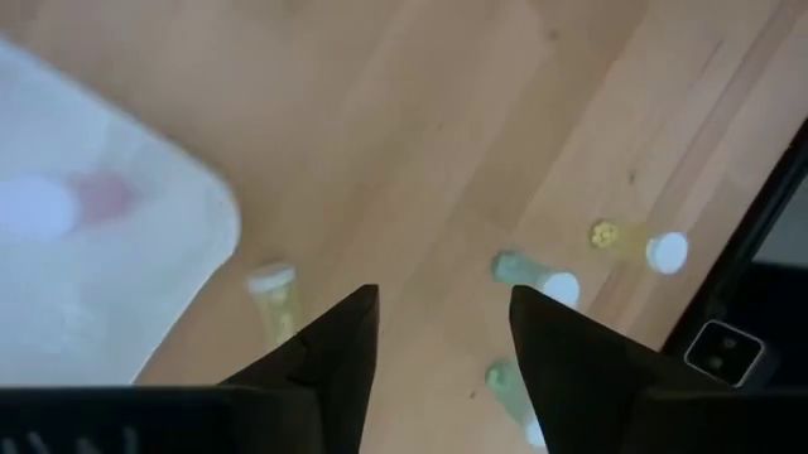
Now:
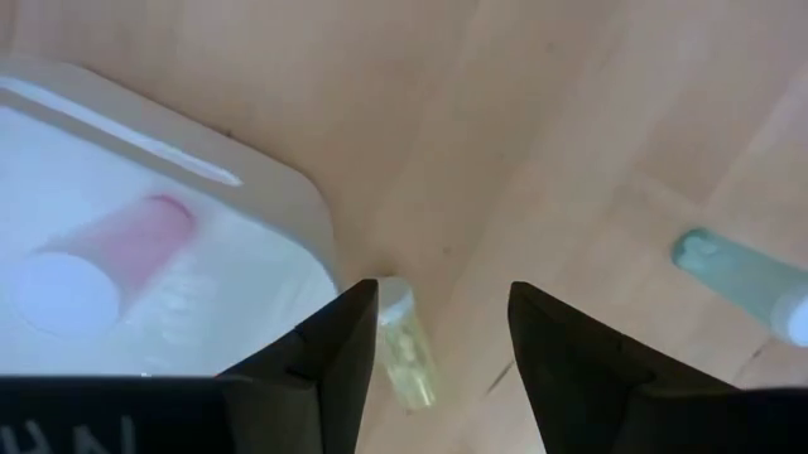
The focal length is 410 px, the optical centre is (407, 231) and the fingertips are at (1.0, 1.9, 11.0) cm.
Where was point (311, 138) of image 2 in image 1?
[233, 150]
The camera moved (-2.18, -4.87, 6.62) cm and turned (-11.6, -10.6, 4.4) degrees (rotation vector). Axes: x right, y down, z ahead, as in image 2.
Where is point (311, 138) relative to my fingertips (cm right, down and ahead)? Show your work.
In image 1: (233, 150)
Lens distortion: small
With the camera's turn undone = (233, 150) rotated by (11.6, 10.6, -4.4) degrees = (301, 78)
Shift in y = 78 − 138 = -60 px
Pixels from centre = 78 − 231 = -153 px
Depth = (focal length × move down − pixels from centre × move ahead) ÷ shift = (410 × (-4.87) − (-153) × 6.62) ÷ (-60) = (-1996.7 − (-1012.86)) ÷ (-60) = -983.84 ÷ (-60) = 16.4 cm
Right of the camera = (x − centre x) × depth ÷ focal length = (311 − 407) × 16.4 ÷ 410 = -3.8 cm
Down from the camera = (y − centre y) × depth ÷ focal length = (138 − 231) × 16.4 ÷ 410 = -3.7 cm
Offset = (right, down, depth) − fingertips = (-3.8, -3.7, 16.4) − (1.0, 1.9, 11.0) = (-4.8, -5.6, 5.4) cm
Between the fingers? no
